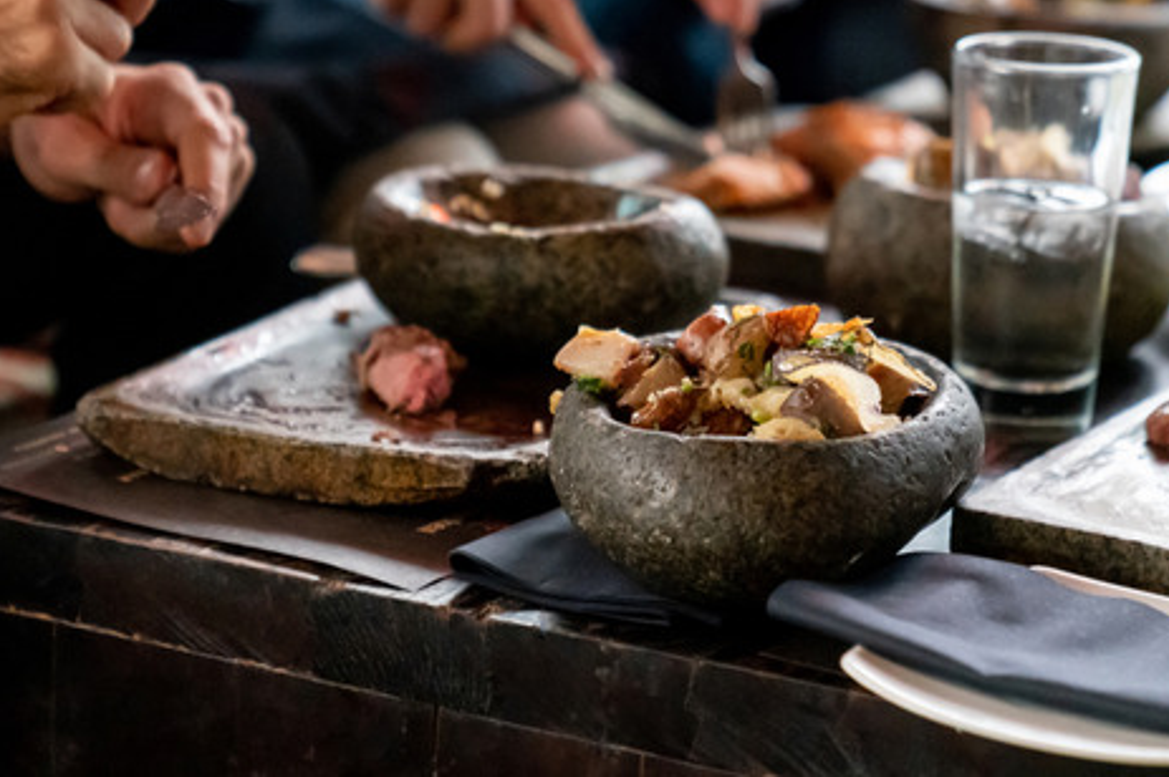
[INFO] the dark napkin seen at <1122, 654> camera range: 101.4 cm
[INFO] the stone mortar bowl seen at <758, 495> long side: 13.2 cm
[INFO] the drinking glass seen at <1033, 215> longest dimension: 15.7 cm
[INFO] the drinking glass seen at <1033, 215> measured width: 6.5 cm
